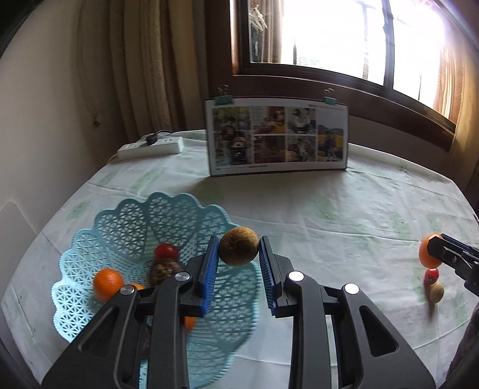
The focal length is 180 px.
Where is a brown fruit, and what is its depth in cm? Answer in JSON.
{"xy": [238, 245], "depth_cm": 11.2}
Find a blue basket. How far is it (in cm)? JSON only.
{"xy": [125, 221], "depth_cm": 20.1}
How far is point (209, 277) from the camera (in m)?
0.082
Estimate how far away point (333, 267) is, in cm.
18.5
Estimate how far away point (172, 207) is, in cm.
20.8
